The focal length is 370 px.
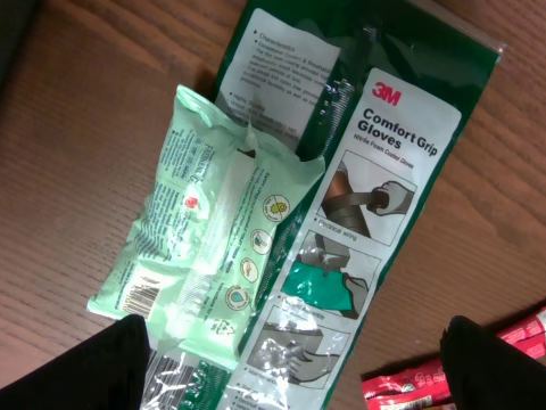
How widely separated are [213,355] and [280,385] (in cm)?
4.5

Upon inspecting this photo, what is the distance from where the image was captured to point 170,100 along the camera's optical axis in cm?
20.8

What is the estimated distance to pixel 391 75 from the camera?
0.198 metres

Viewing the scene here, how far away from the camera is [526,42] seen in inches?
8.32

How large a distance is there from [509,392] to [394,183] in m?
0.150

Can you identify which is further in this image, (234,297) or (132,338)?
(234,297)

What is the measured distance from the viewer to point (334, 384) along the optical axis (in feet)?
0.730

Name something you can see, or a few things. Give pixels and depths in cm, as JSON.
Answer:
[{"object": "green glove pack", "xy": [382, 195], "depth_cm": 20.4}, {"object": "pale green wipes pack", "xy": [211, 228], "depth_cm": 18.2}]

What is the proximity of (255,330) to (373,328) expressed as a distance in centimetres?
7.7

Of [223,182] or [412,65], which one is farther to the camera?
[412,65]

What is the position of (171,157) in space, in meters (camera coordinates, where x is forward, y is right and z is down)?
(0.179, -0.048, -0.023)

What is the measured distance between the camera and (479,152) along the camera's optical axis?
21.9 centimetres

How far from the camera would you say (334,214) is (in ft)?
0.660

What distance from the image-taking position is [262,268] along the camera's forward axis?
186 millimetres

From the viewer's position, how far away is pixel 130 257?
0.190 meters

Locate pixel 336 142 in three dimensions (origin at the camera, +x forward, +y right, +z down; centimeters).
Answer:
(19.8, 3.4, -3.3)

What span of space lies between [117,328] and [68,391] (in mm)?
20

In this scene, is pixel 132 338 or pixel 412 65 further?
pixel 412 65
